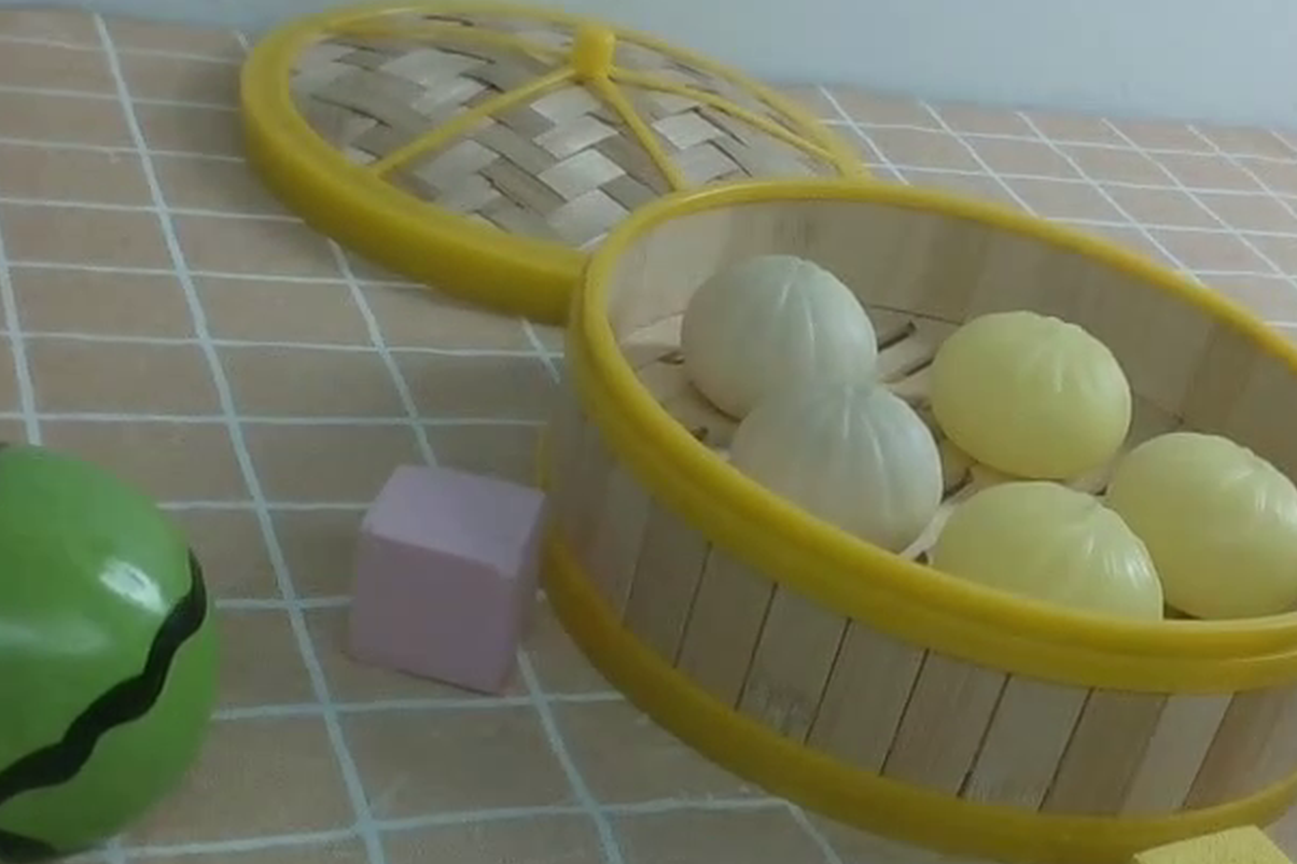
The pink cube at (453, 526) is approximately 0.039 meters in width.
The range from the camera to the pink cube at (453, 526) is 0.426 meters.
